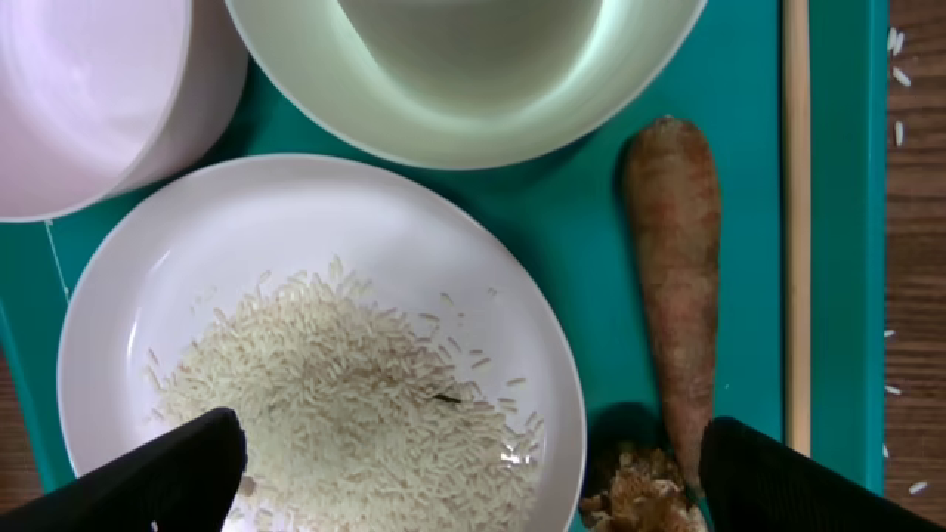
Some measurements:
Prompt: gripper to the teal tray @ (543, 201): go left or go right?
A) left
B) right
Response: B

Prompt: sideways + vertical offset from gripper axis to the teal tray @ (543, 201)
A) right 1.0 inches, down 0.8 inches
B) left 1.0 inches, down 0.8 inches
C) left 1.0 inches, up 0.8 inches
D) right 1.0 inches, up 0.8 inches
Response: D

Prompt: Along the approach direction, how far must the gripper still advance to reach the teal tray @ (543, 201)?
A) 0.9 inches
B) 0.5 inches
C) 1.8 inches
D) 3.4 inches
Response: D

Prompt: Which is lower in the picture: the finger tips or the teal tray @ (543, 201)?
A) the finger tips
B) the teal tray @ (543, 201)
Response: A

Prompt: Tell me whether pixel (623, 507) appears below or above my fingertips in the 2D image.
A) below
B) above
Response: A

